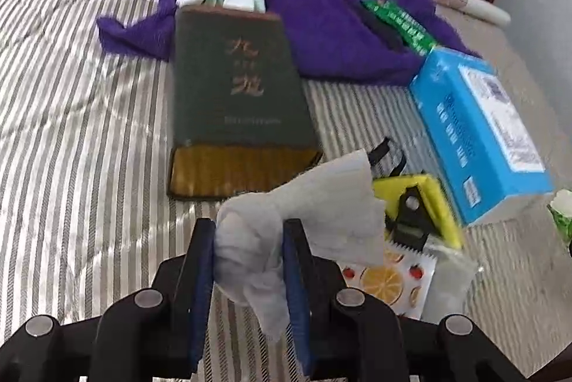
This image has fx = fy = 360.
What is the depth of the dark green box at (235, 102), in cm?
20.0
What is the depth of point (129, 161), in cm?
22.6
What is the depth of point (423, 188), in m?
0.244
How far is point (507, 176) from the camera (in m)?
0.220
